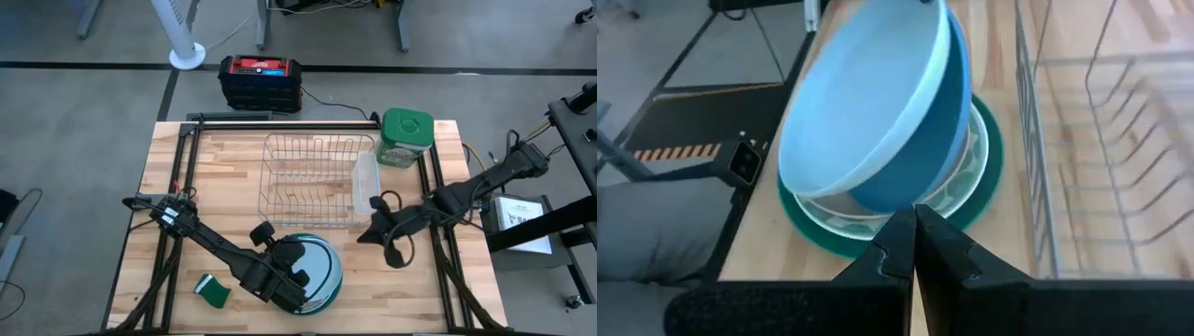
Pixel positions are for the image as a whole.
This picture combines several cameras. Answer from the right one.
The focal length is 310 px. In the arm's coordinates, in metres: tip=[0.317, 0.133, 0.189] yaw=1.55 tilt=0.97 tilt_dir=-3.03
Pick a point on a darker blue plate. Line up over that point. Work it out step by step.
Darker blue plate: pixel (923, 160)
Going straight down, the gripper lands at: (950, 311)
Offset right in the picture ≈ -0.006 m
Offset up in the picture ≈ 0.074 m
Picture right, in the arm's axes = (cos(yaw), sin(yaw)) = (cos(1.55), sin(1.55)) = (0.021, 1.000)
Picture up, in the arm's axes = (-sin(yaw), cos(yaw)) = (-1.000, 0.021)
Move = offset right × picture right + offset up × picture up = -0.006 × (0.021, 1.000) + 0.074 × (-1.000, 0.021) = (-0.074, -0.004) m
New position = tip + move = (0.317, 0.133) + (-0.074, -0.004) = (0.243, 0.129) m
Distance to move = √((-0.074)² + (-0.004)²) = 0.074 m
Lined up before the move (within 0.02 m)? 0.074 ≥ 0.02, so no
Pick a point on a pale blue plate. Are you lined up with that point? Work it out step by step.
Pale blue plate: pixel (863, 93)
Going straight down, the gripper lands at: (950, 311)
Offset right in the picture ≈ -0.054 m
Offset up in the picture ≈ 0.152 m
Picture right, in the arm's axes = (cos(yaw), sin(yaw)) = (cos(1.55), sin(1.55)) = (0.021, 1.000)
Picture up, in the arm's axes = (-sin(yaw), cos(yaw)) = (-1.000, 0.021)
Move = offset right × picture right + offset up × picture up = -0.054 × (0.021, 1.000) + 0.152 × (-1.000, 0.021) = (-0.153, -0.051) m
New position = tip + move = (0.317, 0.133) + (-0.153, -0.051) = (0.164, 0.082) m
Distance to move = √((-0.153)² + (-0.051)²) = 0.161 m
Lined up (within 0.02 m)? 0.161 ≥ 0.02, so no
